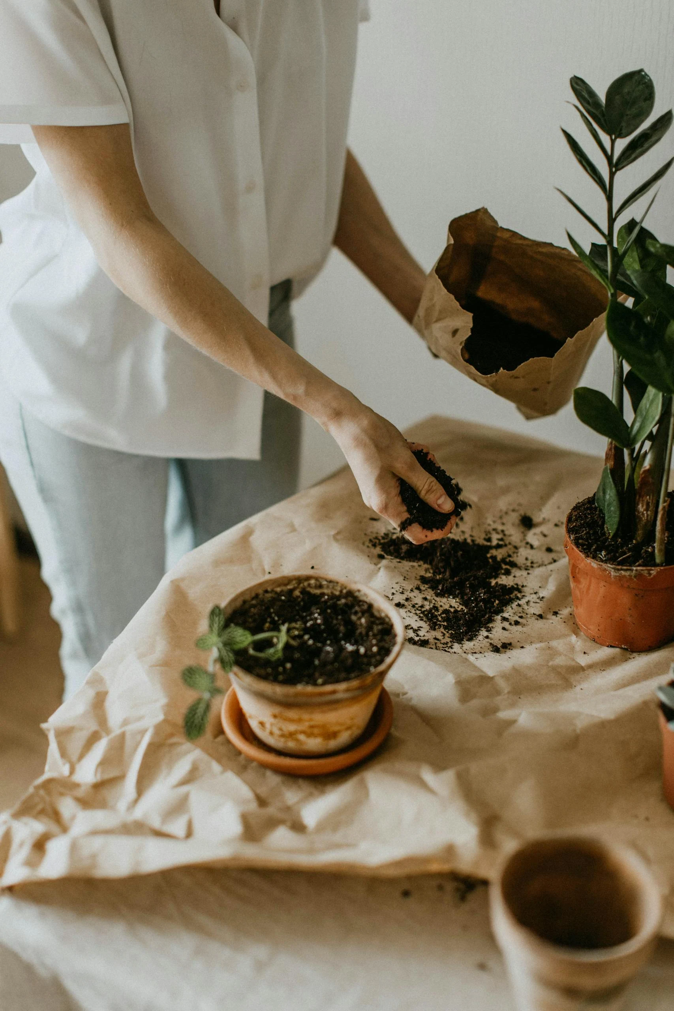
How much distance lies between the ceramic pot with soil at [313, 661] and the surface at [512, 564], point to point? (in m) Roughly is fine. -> 0.4
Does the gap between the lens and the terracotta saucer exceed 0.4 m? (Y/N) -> Y
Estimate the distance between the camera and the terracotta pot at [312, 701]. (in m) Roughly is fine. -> 0.9
